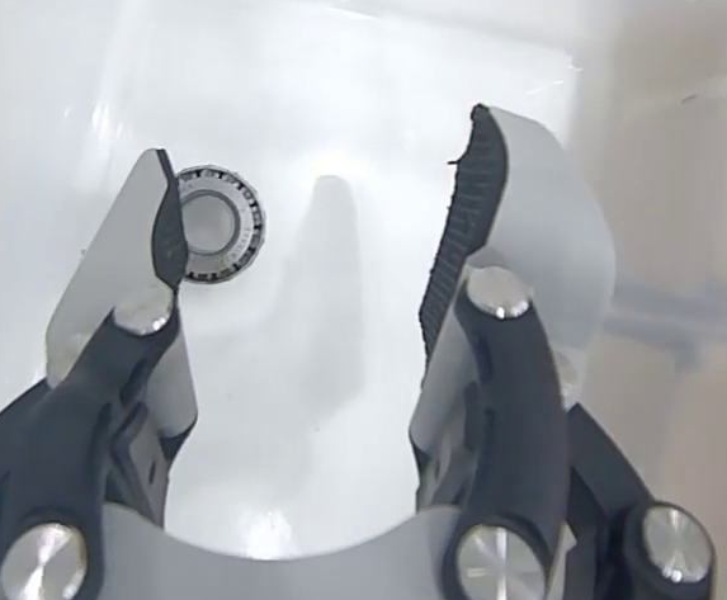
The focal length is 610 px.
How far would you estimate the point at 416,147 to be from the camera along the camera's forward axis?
0.212 m

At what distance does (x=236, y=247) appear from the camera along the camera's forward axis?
0.195 m

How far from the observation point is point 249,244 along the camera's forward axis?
19.6 centimetres

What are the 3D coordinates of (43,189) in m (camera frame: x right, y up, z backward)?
(-0.109, 0.035, -0.192)

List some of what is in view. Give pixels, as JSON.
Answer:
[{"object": "small ring bearing", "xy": [221, 226]}]

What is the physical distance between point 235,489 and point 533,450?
0.544 feet

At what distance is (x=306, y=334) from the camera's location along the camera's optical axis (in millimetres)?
216

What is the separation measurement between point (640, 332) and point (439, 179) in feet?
0.257

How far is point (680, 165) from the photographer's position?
6.80 inches

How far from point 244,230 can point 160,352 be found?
0.116 meters

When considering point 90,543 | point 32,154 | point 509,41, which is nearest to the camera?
point 90,543

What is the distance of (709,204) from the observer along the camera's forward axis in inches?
6.36

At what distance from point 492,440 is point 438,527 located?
0.012m

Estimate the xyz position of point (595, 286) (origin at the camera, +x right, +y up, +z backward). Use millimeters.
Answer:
(34, 2, -94)

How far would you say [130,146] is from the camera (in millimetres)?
195

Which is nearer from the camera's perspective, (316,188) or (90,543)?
(90,543)

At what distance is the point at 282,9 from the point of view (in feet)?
0.640

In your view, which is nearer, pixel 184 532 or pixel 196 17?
pixel 196 17
